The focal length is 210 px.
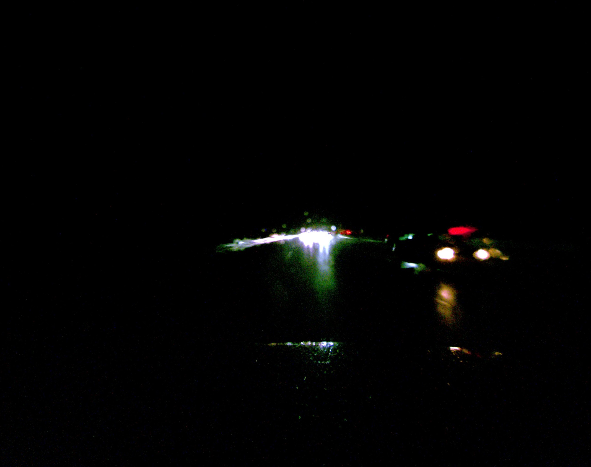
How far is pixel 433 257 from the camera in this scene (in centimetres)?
867

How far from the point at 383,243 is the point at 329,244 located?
16.3 m

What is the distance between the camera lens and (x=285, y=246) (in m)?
27.3

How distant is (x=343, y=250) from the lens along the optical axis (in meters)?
18.2

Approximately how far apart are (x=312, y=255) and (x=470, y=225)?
172 feet

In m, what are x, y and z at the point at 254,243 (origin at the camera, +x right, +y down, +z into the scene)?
(-4.95, 0.90, 24.35)

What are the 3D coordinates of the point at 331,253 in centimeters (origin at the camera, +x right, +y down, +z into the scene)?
(278, 140, 1660)

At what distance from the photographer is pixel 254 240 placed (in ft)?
81.7

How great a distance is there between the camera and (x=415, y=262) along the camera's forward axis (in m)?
8.80

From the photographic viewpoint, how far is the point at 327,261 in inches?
483

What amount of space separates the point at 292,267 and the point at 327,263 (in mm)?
2195

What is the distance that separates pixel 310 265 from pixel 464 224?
5616 centimetres

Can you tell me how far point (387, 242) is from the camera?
11078 mm

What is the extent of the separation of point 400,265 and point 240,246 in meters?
13.7

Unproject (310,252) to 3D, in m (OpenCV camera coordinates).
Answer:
(1.15, 1.43, 17.66)

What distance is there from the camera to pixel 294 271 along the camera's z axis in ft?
30.7

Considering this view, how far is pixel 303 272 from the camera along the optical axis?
29.5 ft
